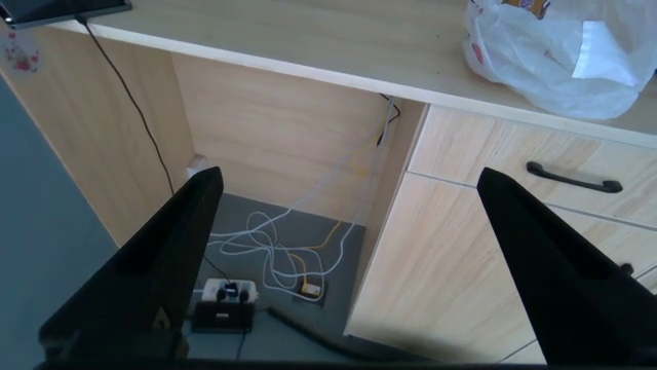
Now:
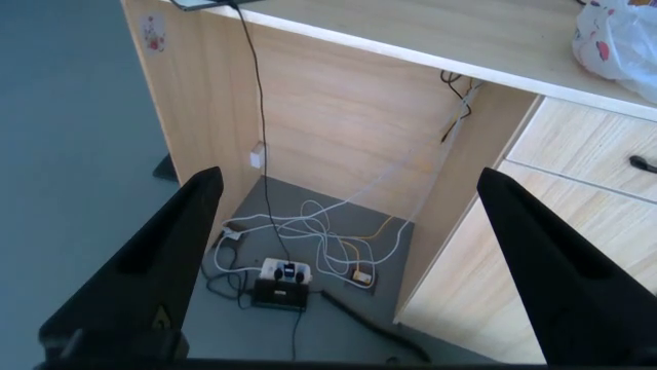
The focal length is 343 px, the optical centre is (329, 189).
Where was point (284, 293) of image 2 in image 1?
[227, 315]
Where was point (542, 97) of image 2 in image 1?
[428, 105]
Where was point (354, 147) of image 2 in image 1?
[292, 155]
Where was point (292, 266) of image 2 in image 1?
[233, 286]
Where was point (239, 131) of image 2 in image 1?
[166, 147]
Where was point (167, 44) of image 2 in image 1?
[44, 63]
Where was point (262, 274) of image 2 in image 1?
[204, 297]
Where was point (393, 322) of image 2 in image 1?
[344, 334]
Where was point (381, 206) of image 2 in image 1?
[329, 212]
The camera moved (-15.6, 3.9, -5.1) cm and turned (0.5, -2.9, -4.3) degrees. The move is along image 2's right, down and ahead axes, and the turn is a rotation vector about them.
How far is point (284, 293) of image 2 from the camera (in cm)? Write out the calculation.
Same point in image 1: (227, 315)
Lens distortion: small
With the camera's turn undone = (227, 315) rotated by (-0.5, 2.9, 4.3) degrees = (236, 309)
Shift in x = 236 - 284 = -48 px
Pixels from centre = 236 - 329 = -93 px
Depth = (focal length * move right - pixels from centre * move ahead) / shift = (343 * (-15.6) - (-93) * (-5.1)) / (-48) = (-5350.8 - 474.3) / (-48) = -5825.1 / (-48) = 121.4 cm
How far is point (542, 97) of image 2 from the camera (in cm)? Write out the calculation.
Same point in image 1: (428, 105)
Lens distortion: small
With the camera's turn undone = (428, 105) rotated by (-0.5, 2.9, 4.3) degrees = (453, 115)
Shift in x = 453 - 542 = -89 px
Pixels from centre = 453 - 329 = 124 px
Depth = (focal length * move right - pixels from centre * move ahead) / shift = (343 * (-15.6) - 124 * (-5.1)) / (-89) = (-5350.8 - (-632.4)) / (-89) = -4718.4 / (-89) = 53.0 cm
